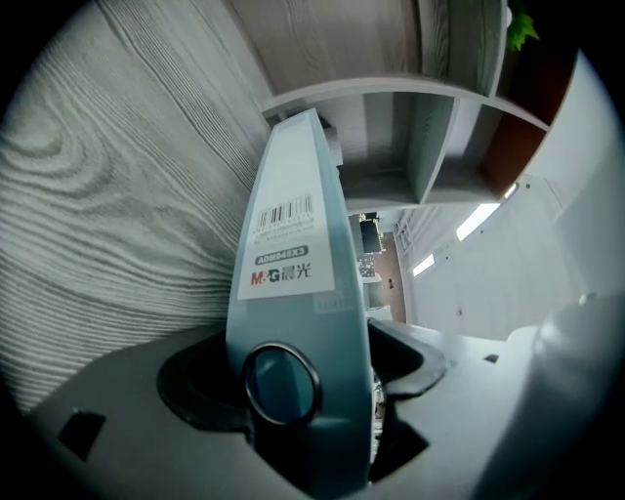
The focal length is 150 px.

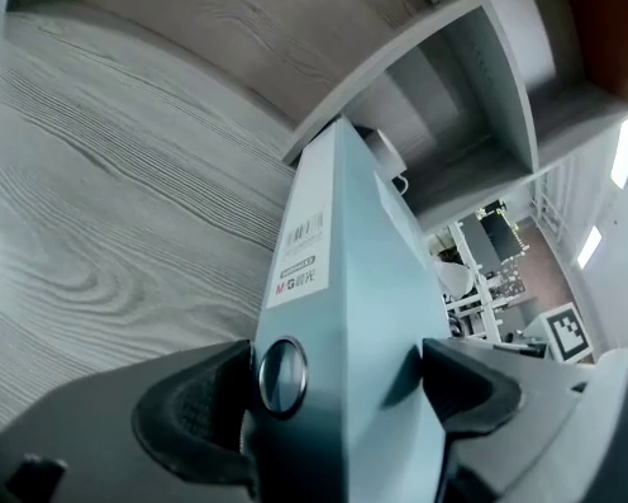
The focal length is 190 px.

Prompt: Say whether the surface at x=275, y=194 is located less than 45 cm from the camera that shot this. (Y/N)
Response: Y.

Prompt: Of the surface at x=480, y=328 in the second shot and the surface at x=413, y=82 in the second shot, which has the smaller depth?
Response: The surface at x=413, y=82 in the second shot.

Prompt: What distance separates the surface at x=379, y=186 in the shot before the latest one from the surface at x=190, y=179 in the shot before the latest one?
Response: Approximately 39.9 cm.

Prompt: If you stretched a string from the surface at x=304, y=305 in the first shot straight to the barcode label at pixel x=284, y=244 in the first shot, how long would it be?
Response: Approximately 3.8 cm.

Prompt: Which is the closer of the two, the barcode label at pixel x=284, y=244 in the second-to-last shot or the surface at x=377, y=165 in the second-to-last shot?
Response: The barcode label at pixel x=284, y=244 in the second-to-last shot.

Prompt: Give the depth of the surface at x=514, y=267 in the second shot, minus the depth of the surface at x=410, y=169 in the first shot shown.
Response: 106.6 cm.

